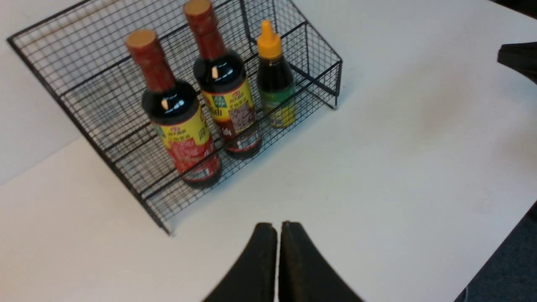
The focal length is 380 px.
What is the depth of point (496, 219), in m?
0.546
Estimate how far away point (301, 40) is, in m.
0.816
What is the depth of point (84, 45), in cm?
59.7
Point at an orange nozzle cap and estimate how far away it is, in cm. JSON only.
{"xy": [269, 41], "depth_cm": 48.2}
